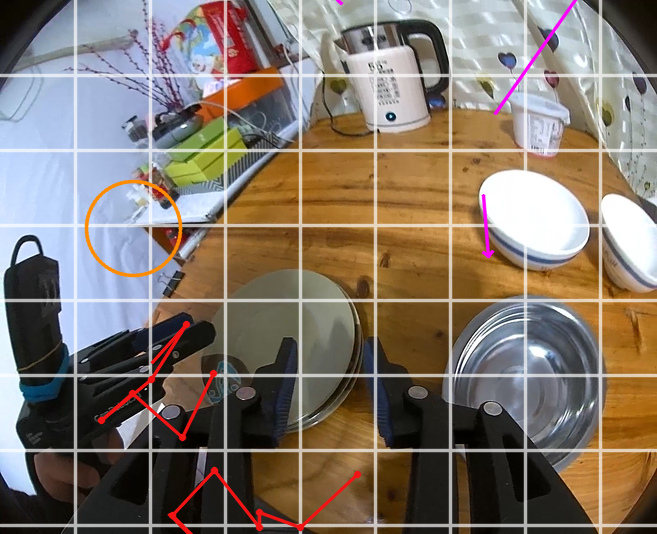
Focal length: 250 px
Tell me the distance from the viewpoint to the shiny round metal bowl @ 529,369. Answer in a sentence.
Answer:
The shiny round metal bowl @ 529,369 sits about 13.9 cm away.
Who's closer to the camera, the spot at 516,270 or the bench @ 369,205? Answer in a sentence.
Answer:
It looks like the spot at 516,270 is nearer.
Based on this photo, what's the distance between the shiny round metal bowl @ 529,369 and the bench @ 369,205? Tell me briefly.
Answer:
Close to 26.4 cm.
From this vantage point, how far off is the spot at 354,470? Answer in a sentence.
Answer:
The spot at 354,470 sits about 14.8 cm away.
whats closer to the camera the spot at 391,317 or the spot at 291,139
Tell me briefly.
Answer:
The spot at 391,317, I think.
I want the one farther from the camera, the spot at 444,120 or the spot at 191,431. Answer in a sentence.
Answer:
I think the spot at 444,120.
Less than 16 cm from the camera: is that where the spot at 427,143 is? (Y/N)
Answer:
N
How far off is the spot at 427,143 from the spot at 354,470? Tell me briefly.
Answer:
Roughly 47.0 cm in a straight line.
